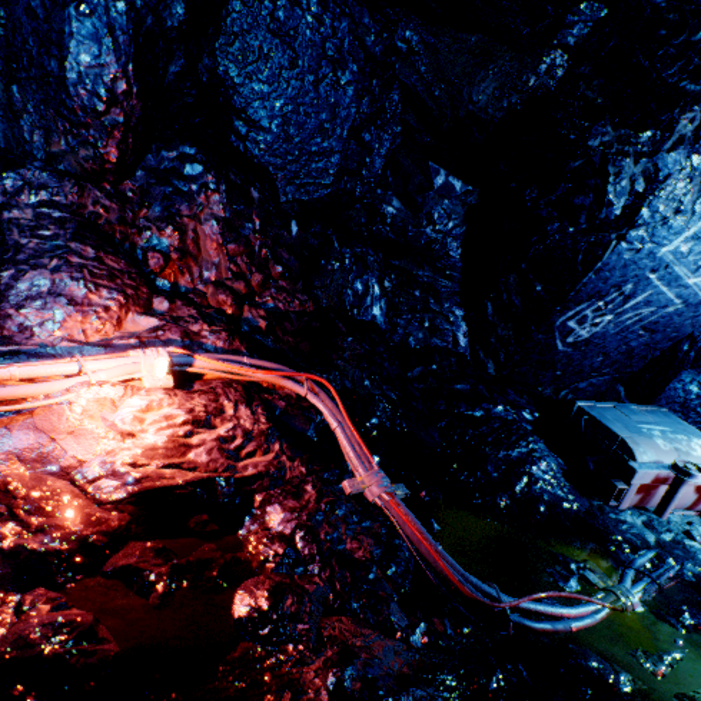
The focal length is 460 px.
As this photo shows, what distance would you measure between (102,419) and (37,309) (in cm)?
110

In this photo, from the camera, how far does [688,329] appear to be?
548cm

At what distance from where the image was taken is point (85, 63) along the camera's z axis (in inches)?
144

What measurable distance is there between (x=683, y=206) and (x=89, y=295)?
16.6 feet

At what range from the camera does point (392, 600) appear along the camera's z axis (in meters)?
2.50

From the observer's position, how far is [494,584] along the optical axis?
280cm

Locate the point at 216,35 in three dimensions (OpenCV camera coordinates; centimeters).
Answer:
(-114, -263, 407)

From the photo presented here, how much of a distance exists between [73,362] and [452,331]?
4.23 m

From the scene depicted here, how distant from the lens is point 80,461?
2.67 m

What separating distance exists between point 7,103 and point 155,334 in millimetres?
2199

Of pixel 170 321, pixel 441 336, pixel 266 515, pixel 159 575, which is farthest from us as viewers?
pixel 441 336

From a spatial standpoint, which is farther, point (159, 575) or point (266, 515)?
point (266, 515)

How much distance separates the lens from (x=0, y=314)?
326 centimetres

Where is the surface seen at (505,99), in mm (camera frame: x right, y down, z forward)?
(1261, -2034, 4002)

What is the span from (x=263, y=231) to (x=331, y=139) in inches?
41.4

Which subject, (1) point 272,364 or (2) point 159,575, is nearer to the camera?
(2) point 159,575

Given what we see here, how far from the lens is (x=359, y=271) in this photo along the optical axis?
502 centimetres

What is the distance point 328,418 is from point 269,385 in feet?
1.91

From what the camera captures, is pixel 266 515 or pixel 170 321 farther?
pixel 170 321

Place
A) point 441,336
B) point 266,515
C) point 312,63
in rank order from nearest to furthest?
point 266,515, point 312,63, point 441,336

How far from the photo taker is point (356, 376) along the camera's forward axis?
180 inches

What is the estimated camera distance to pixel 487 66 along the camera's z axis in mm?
3867

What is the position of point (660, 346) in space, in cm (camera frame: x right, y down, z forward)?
(373, -1, 569)
